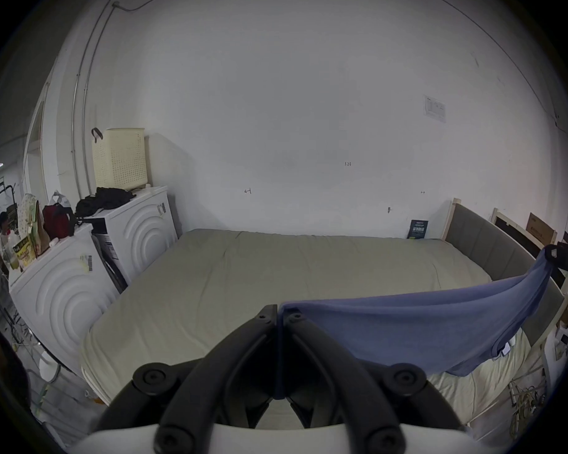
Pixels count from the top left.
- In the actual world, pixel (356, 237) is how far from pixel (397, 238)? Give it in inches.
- Around 13.0 inches
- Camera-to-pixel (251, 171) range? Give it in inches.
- Around 43.1 inches
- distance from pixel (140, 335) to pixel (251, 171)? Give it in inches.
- Around 42.0 inches
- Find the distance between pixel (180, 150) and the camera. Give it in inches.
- Around 42.0 inches
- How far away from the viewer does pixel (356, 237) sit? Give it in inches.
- Around 43.7 inches
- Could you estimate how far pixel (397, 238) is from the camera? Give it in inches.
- Around 43.4 inches
